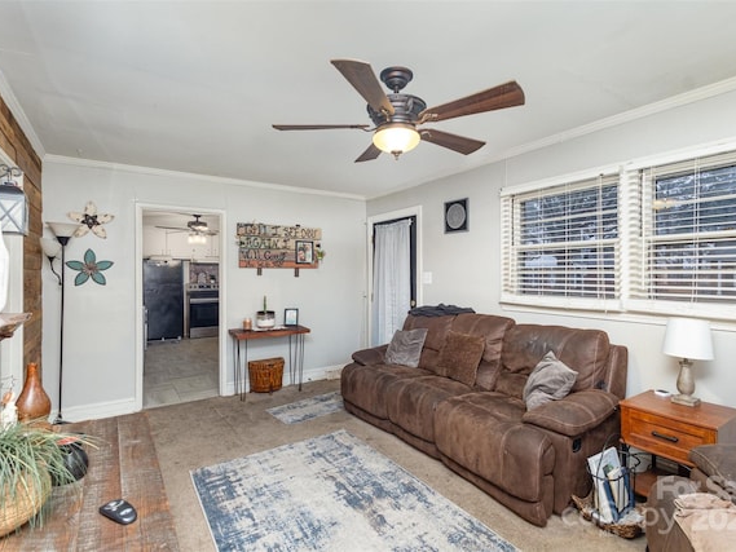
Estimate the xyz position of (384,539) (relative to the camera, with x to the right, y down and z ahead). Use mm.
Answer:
(91, 1384, 2110)

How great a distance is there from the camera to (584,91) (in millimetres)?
2458

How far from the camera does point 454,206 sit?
4.19 metres

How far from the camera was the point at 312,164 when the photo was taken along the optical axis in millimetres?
4080

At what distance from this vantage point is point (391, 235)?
17.0 ft

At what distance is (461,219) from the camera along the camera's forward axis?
411cm

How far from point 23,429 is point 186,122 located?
2403 mm

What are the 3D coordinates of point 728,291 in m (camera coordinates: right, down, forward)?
(2.17, 0.09, 2.37)

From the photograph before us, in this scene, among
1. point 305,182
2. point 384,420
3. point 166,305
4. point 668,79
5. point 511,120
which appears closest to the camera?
point 668,79

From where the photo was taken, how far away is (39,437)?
1.18 m

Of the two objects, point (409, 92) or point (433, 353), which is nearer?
point (409, 92)

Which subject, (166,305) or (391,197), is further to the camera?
(166,305)

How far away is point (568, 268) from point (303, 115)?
2.37 m

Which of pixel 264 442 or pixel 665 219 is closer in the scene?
pixel 665 219

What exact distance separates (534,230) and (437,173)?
1.30 meters

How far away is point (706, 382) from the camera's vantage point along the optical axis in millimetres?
2402

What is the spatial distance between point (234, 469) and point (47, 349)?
232cm

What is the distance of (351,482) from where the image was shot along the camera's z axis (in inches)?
105

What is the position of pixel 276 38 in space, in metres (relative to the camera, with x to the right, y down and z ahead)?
(-0.43, -1.13, 1.92)

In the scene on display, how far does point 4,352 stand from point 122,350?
1.44m

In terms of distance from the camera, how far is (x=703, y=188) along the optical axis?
2485 mm

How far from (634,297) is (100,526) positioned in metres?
3.13

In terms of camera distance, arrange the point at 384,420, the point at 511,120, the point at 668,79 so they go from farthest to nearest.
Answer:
the point at 384,420 > the point at 511,120 > the point at 668,79
